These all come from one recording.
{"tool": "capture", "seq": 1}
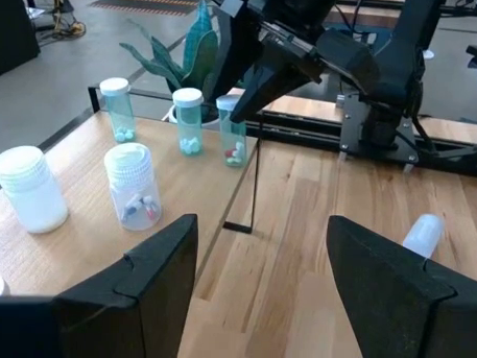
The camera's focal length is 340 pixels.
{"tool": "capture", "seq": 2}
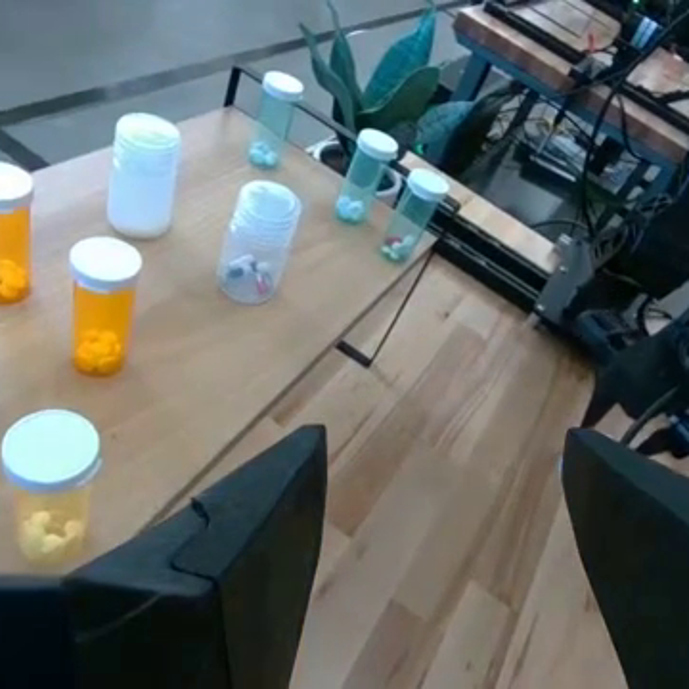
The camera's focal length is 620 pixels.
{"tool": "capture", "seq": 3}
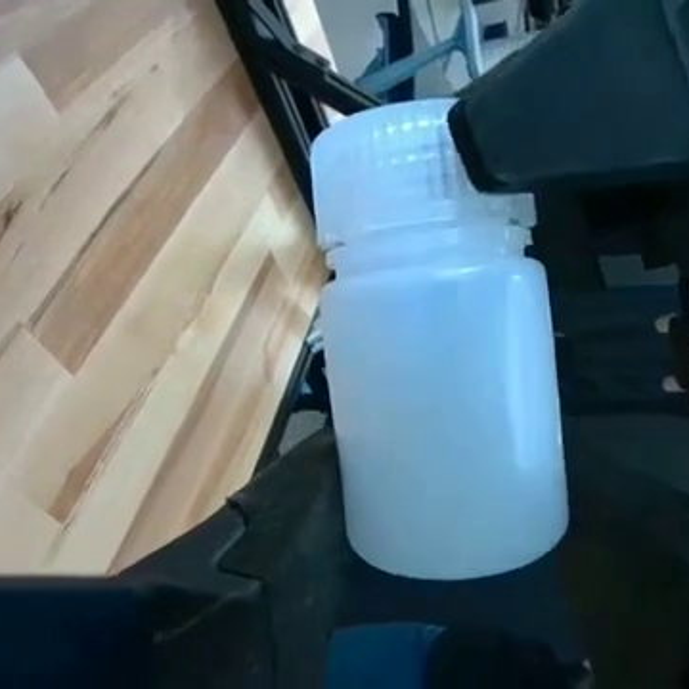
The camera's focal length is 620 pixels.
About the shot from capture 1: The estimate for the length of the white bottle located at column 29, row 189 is 2.6 inches.
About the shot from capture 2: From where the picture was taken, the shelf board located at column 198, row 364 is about 11.9 inches away.
